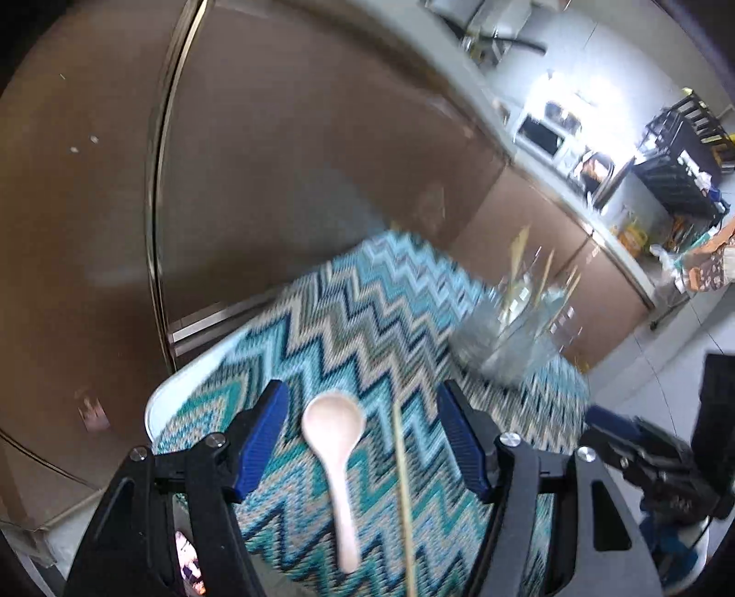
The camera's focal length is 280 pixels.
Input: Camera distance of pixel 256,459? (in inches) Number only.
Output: 3.0
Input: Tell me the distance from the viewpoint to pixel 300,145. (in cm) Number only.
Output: 21.1
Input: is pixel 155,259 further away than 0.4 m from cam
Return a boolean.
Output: false
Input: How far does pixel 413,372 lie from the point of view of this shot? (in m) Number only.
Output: 0.309
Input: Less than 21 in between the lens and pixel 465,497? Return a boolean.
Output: true
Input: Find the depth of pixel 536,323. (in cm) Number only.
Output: 32.8
